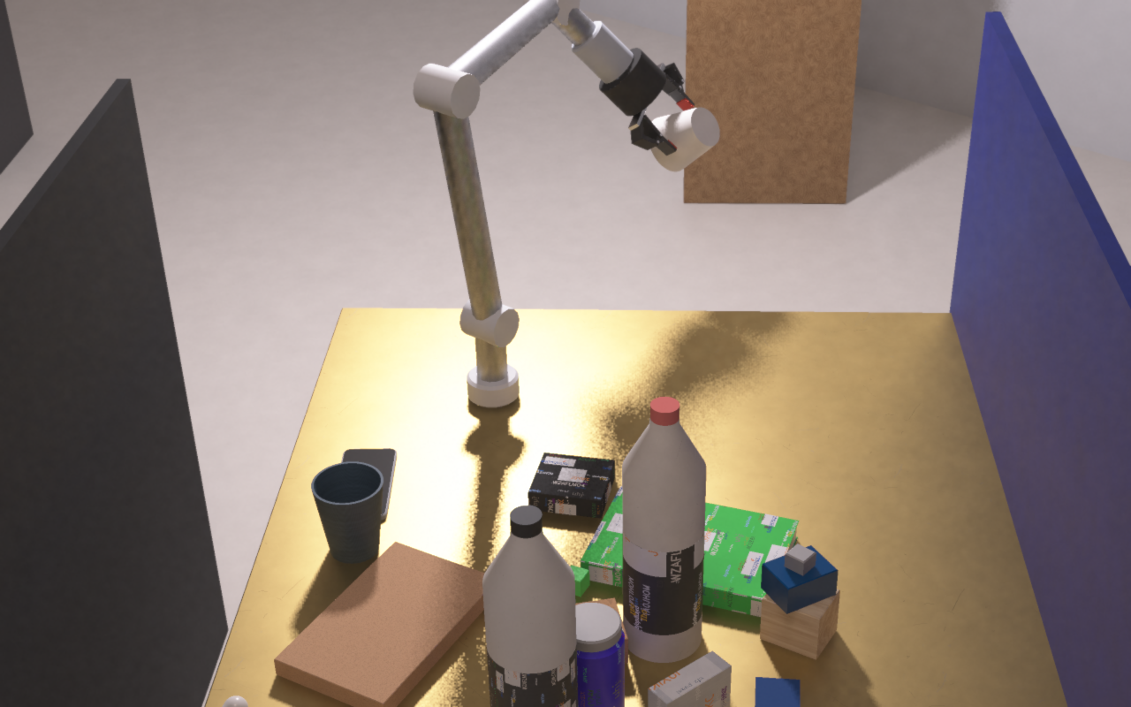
<question>the box at (572, 484) vs the cup at (686, 136), which is further away
[A] the box [B] the cup</question>
<answer>B</answer>
<question>For this image, determine the depth of the spot at pixel (714, 413).
[A] 1.33 metres [B] 2.16 metres [C] 0.83 metres</question>
<answer>B</answer>
<question>Between the cup at (686, 136) and the box at (572, 484), how far is it?
[A] 1.19 metres [B] 0.64 metres</question>
<answer>B</answer>
<question>What's the camera depth reading for the block at (800, 559)?
[A] 0.84 metres [B] 1.71 metres [C] 3.48 metres [D] 0.41 metres</question>
<answer>B</answer>
<question>How much further away from here is the spot at pixel (116, 460) than the spot at pixel (774, 612)?
[A] 0.72 metres [B] 0.47 metres [C] 1.11 metres</question>
<answer>B</answer>
